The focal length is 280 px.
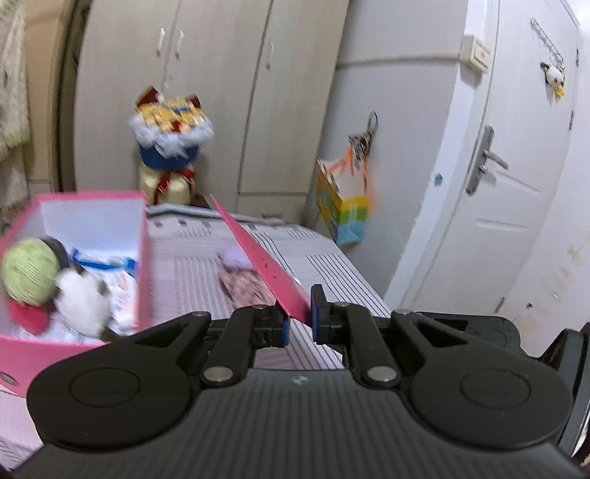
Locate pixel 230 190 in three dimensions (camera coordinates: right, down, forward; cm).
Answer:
(-27.3, -20.7, 115.1)

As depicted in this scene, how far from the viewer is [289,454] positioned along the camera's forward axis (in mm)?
38

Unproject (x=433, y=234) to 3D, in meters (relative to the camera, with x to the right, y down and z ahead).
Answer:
(0.420, -0.012, 0.776)

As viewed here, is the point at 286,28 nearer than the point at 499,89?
No

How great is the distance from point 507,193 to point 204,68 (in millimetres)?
1213

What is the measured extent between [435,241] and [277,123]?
0.765 metres

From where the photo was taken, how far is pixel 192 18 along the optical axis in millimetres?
714

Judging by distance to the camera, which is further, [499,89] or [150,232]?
[499,89]

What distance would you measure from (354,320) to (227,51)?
3.528 ft

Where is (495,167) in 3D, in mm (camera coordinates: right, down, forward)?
(661, -231, 722)

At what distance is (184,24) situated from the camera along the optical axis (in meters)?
0.717

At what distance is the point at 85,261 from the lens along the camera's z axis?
334 millimetres

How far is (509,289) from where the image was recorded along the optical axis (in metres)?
1.171

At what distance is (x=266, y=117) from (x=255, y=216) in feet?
1.479

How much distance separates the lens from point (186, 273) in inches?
16.68

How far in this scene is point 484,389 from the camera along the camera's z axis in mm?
46

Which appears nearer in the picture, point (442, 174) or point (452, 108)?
point (452, 108)

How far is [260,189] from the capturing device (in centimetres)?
121.0

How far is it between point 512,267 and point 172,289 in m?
1.430

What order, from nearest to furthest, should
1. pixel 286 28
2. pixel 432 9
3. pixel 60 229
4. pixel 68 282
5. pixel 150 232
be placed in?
pixel 68 282 < pixel 60 229 < pixel 150 232 < pixel 432 9 < pixel 286 28

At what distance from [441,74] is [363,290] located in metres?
0.617

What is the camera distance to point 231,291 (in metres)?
0.382

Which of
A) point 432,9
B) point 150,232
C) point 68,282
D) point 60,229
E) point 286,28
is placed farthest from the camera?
point 286,28
